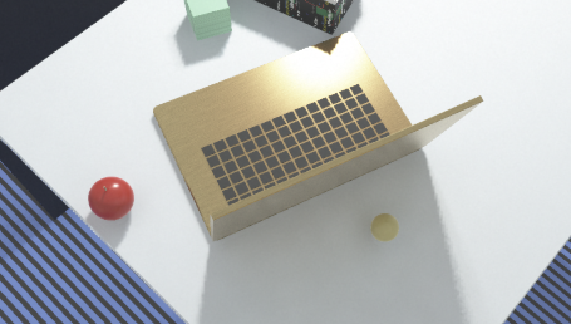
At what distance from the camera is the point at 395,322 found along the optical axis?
828 millimetres

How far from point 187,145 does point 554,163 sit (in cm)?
55.2

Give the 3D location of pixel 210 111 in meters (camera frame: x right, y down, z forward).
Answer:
(-0.113, -0.076, 0.957)

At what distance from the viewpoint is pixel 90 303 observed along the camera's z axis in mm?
1764

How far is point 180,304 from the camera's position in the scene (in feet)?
2.753

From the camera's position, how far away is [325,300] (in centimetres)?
84.1

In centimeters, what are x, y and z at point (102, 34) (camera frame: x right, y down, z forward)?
(-29.2, -20.3, 103.2)

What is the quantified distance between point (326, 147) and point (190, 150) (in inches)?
7.87

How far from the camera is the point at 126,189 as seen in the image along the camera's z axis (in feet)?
2.831

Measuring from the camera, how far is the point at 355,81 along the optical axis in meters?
0.982

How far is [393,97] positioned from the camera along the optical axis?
97.0 centimetres

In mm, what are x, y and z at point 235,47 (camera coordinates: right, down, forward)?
(-80, -184, 1024)

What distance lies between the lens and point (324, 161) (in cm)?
91.9

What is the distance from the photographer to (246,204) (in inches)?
26.46
